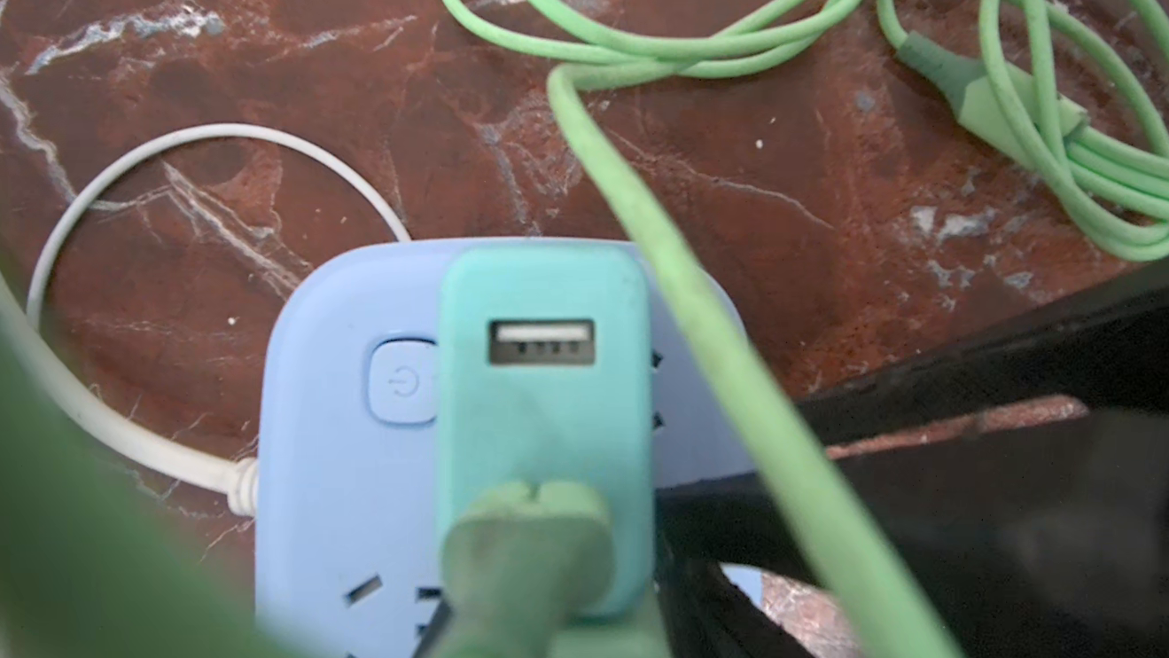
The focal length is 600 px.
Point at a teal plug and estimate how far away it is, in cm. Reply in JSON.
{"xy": [539, 301], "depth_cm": 7.3}
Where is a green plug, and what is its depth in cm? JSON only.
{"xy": [953, 73], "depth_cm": 13.8}
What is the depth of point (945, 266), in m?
0.143
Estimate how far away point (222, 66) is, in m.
0.158
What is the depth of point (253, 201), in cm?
15.5
